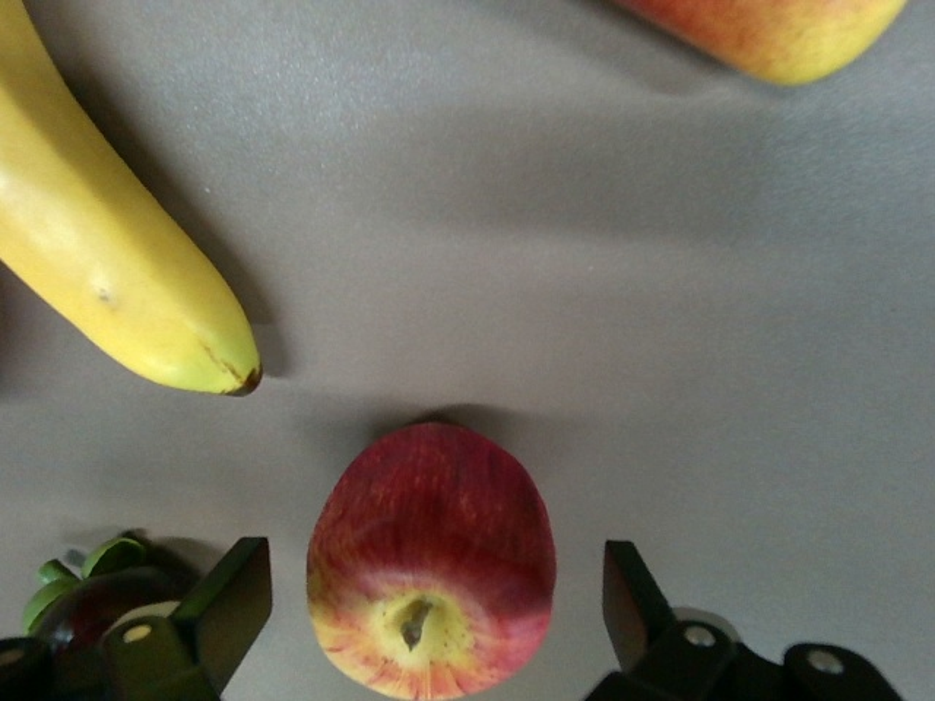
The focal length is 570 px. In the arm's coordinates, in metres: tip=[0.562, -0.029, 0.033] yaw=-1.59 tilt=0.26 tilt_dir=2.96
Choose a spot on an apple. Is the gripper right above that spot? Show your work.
Apple: at (431, 561)
Where the gripper would land: (436, 570)
Offset right in the picture ≈ 0.002 m
Offset up in the picture ≈ 0.024 m
Picture right, in the arm's axes = (cos(yaw), sin(yaw)) = (cos(-1.59), sin(-1.59)) = (-0.019, -1.000)
Picture up, in the arm's axes = (-sin(yaw), cos(yaw)) = (1.000, -0.019)
Move = offset right × picture right + offset up × picture up = 0.002 × (-0.019, -1.000) + 0.024 × (1.000, -0.019) = (0.024, -0.002) m
Goal = tip + move = (0.562, -0.029) + (0.024, -0.002) = (0.586, -0.031) m
Length of the move = √(0.024² + (-0.002)²) = 0.024 m
Lined up (within 0.02 m)? 0.024 ≥ 0.02, so no
